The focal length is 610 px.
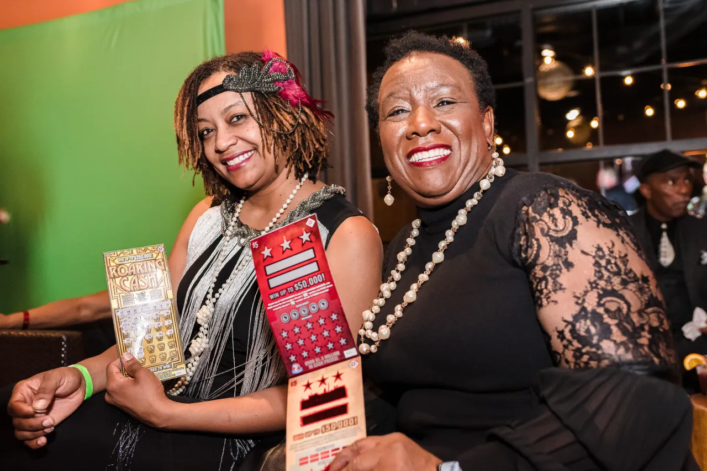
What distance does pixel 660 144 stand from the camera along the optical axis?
3424 mm

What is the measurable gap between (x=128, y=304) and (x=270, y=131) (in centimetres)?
60

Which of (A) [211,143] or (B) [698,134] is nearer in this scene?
(A) [211,143]

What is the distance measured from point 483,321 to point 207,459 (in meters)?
0.77

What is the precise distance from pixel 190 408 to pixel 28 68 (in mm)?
2432

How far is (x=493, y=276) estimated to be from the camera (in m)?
1.08

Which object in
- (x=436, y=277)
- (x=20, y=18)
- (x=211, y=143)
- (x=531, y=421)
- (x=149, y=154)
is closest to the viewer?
(x=531, y=421)

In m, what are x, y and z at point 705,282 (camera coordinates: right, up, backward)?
(1.79, -0.24, -3.10)

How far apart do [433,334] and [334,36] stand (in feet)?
7.89

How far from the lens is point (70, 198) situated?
2.98m

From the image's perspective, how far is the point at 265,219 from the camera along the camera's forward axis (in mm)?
1748

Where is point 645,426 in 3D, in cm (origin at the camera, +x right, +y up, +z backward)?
(42, -27, -88)

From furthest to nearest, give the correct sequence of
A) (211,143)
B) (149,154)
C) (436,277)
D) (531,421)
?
(149,154) > (211,143) > (436,277) > (531,421)

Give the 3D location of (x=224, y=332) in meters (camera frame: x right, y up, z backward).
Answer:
(-0.34, -0.26, -1.60)

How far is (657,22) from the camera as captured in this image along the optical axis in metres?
3.78

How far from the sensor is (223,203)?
6.13 feet

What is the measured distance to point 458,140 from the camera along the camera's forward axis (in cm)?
124

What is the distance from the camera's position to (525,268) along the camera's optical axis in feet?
3.42

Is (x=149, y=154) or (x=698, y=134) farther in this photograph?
(x=698, y=134)

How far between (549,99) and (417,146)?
3.54 metres

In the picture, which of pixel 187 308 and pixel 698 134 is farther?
pixel 698 134

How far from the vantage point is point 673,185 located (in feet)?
10.8

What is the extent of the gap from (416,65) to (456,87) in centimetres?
10
